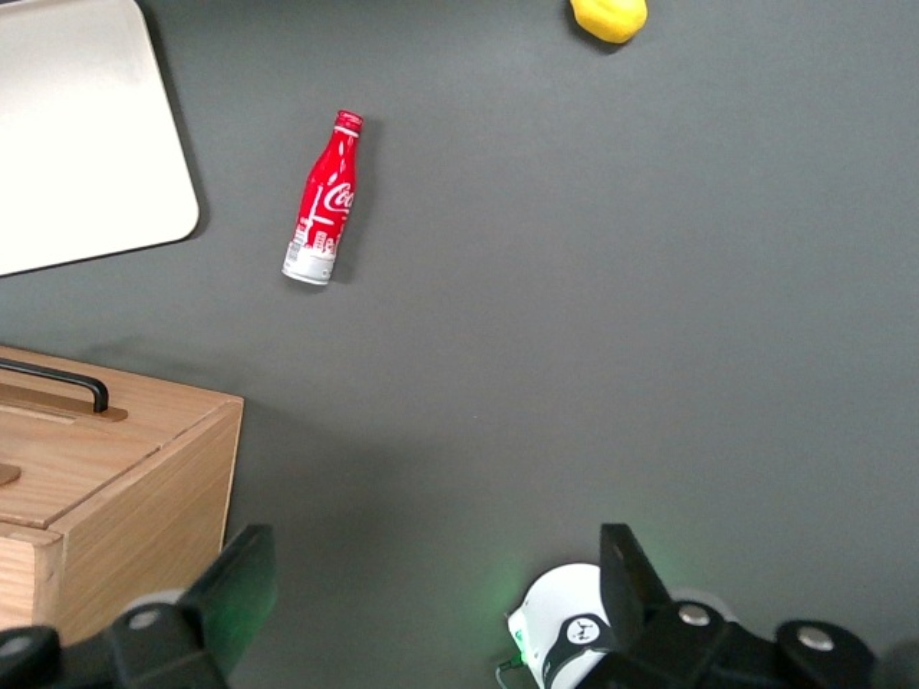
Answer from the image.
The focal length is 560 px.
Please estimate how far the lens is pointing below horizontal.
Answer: approx. 79°
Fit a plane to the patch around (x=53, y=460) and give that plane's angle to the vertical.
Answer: approx. 2°
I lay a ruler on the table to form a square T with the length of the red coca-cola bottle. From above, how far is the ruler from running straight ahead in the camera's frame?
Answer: approx. 72°
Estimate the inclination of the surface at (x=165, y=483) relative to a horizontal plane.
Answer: approx. 87°
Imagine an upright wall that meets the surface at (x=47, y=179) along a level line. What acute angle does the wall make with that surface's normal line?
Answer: approx. 1°
